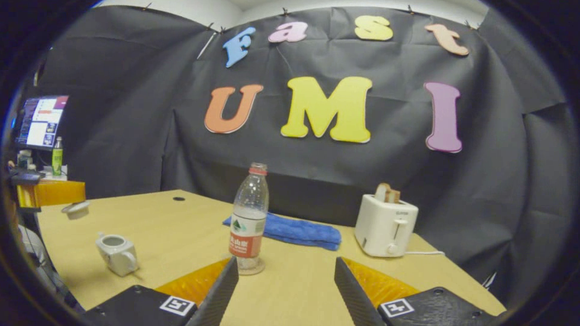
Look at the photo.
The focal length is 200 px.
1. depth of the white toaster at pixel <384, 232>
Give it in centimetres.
Depth: 41 centimetres.
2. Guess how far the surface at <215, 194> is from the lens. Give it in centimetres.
That's 91 centimetres.
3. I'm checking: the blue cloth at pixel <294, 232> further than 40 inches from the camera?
nope
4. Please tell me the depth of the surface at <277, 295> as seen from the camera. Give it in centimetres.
About 25 centimetres from the camera.
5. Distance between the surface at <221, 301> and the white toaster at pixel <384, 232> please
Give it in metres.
That's roughly 0.44 metres.
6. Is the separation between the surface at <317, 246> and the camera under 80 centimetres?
yep
